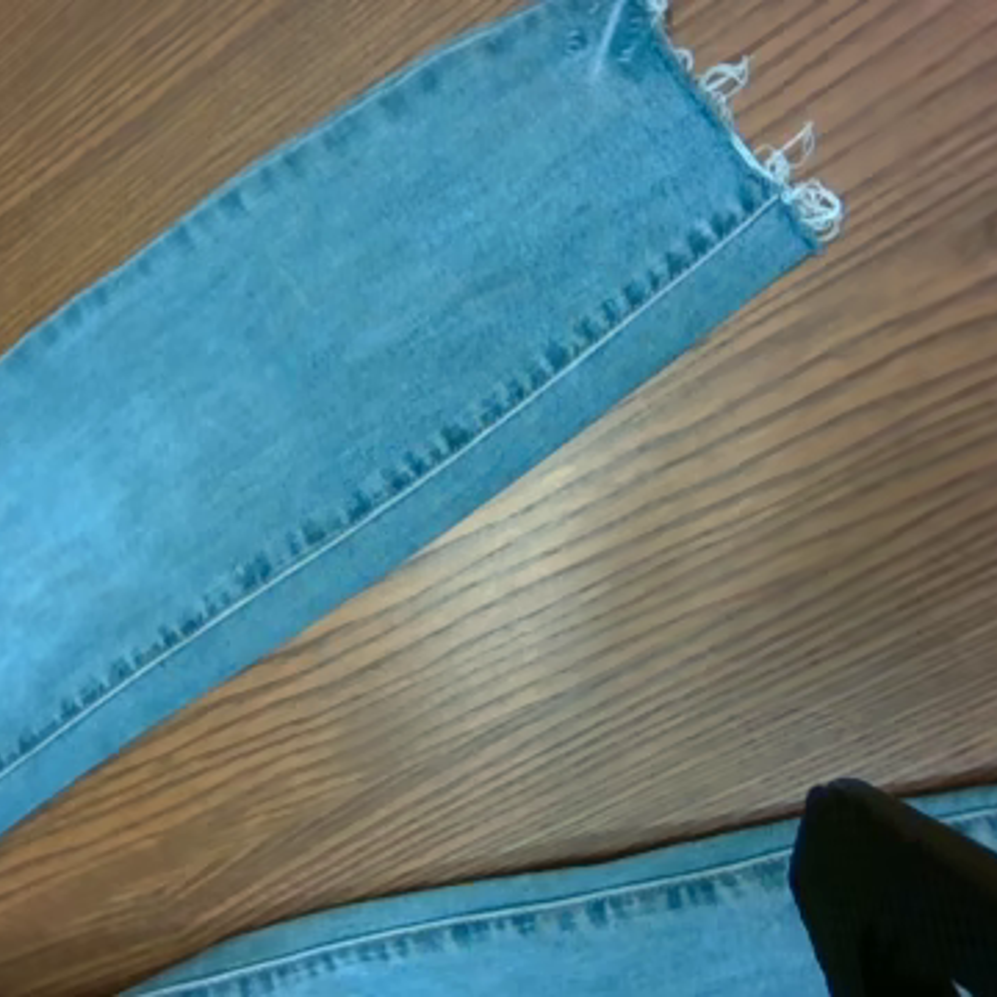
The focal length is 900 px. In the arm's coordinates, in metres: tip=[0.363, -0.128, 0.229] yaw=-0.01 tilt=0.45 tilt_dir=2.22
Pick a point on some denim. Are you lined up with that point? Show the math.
Denim: at (414, 300)
Spot straight below the gripper: (570, 547)
Error right in the picture ≈ -0.059 m
Error up in the picture ≈ 0.089 m
Picture right, in the arm's axes = (cos(yaw), sin(yaw)) = (cos(-0.01), sin(-0.01)) = (1.000, -0.010)
Picture up, in the arm's axes = (-sin(yaw), cos(yaw)) = (0.010, 1.000)
Move = error right × picture right + error up × picture up = -0.059 × (1.000, -0.010) + 0.089 × (0.010, 1.000) = (-0.058, 0.090) m
Target = tip + move = (0.363, -0.128) + (-0.058, 0.090) = (0.305, -0.038) m
Distance to move = √((-0.058)² + 0.090²) = 0.107 m
Lined up (within 0.02 m)? 0.107 ≥ 0.02, so no
